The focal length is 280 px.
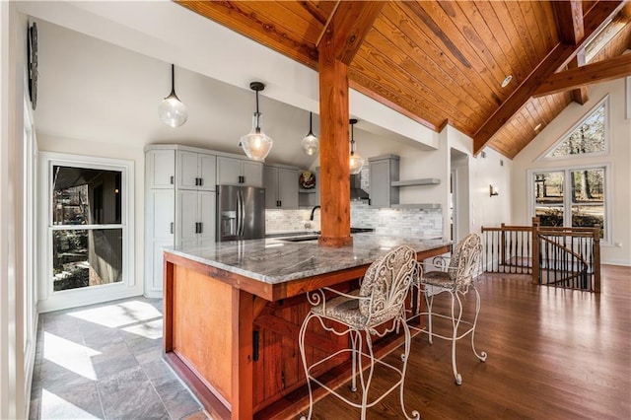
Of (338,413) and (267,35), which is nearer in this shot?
(338,413)

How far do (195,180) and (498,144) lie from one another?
6.79 m

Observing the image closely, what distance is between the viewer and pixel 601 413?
71.1 inches

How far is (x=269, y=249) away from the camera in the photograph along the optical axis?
2377mm

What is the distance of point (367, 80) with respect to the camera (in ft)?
10.4

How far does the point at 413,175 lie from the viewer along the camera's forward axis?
16.2ft

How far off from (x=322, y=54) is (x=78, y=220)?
13.7 ft

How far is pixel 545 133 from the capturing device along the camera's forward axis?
7.54 metres

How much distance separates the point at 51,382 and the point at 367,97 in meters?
3.94

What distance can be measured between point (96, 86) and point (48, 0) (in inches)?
92.8

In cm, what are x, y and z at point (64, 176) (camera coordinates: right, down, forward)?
(-355, -47, 402)

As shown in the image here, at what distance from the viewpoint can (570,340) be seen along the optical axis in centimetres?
282

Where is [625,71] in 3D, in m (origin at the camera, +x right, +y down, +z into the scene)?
(4.36, -1.95, 3.99)

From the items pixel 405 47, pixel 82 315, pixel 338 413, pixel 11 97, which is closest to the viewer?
pixel 11 97

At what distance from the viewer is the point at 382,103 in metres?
3.58

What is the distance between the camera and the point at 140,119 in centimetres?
406

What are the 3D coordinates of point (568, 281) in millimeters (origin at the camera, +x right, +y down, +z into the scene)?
(4834, 1366, 5430)

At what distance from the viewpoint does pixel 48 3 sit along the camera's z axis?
144 centimetres

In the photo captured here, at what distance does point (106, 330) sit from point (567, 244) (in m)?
9.70

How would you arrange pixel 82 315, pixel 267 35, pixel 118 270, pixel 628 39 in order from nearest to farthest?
pixel 267 35 < pixel 82 315 < pixel 118 270 < pixel 628 39

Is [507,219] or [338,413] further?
[507,219]

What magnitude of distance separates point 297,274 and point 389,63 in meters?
2.63
